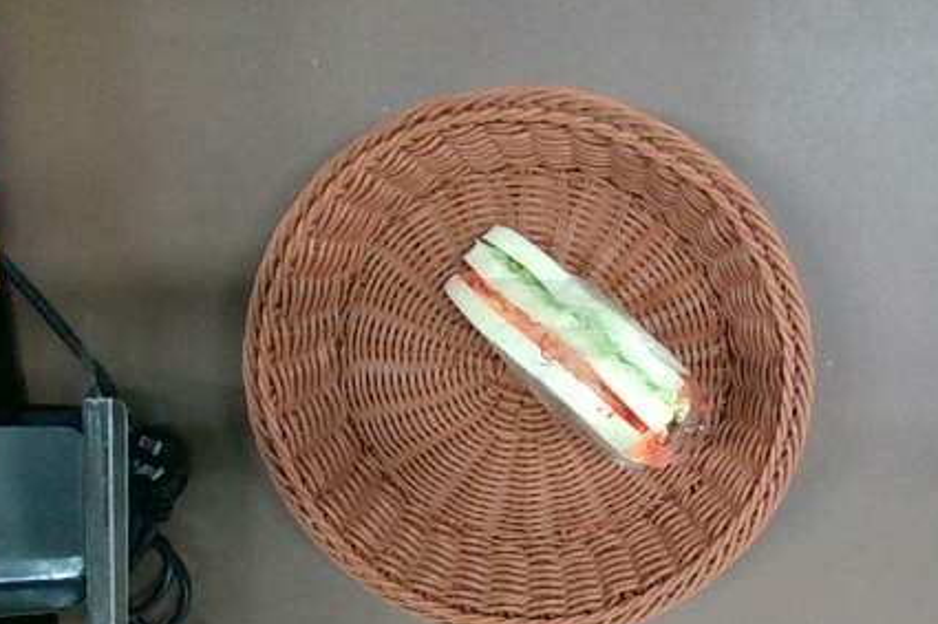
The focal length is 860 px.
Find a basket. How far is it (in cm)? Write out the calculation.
Pixel: (345, 479)
Edges: (243, 364), (813, 364)
Span in the image = 813 - 243 = 570 px
Actual span ≈ 29.2 cm
Depth = focal length · actual span / span in the image = 860 · 29.2 / 570 = 44.1 cm
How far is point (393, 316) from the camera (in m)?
0.475
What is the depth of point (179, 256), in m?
0.485
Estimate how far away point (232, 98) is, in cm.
46.3
